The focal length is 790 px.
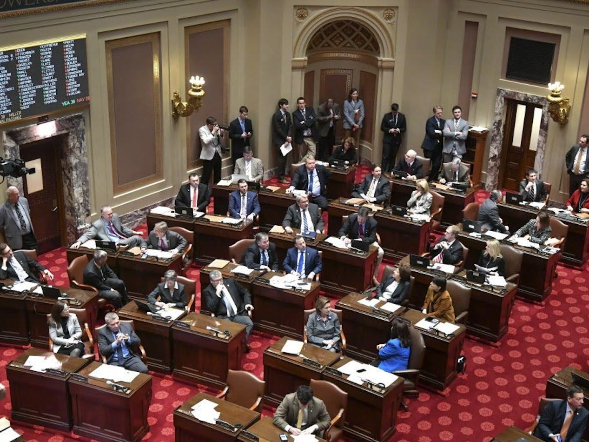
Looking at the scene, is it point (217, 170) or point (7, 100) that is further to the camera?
point (217, 170)

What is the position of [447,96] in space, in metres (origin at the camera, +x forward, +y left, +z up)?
(16.19, -3.11, 2.53)

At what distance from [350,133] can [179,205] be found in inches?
222

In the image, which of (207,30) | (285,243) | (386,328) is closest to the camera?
(386,328)

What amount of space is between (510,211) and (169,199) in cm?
601

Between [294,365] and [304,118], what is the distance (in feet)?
26.2

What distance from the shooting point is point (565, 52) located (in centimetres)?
1428

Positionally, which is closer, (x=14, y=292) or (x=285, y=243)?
(x=14, y=292)

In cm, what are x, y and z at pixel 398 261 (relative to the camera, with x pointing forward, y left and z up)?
(1267, -166, -65)

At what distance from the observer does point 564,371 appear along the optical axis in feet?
28.1

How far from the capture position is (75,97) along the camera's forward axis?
1208 cm

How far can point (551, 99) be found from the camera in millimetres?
14150

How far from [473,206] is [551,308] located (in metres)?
2.21

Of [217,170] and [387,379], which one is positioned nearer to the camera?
[387,379]

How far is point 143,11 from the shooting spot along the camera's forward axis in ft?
42.2

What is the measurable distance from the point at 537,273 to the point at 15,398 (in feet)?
23.7

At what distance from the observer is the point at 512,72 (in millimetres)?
15160

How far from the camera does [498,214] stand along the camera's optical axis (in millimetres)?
12914

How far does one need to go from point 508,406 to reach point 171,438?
3860mm

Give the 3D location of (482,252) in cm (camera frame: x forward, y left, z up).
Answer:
(1114, -263, -44)

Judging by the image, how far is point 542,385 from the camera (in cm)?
961

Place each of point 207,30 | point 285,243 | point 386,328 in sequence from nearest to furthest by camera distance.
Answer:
point 386,328, point 285,243, point 207,30

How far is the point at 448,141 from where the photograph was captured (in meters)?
15.5
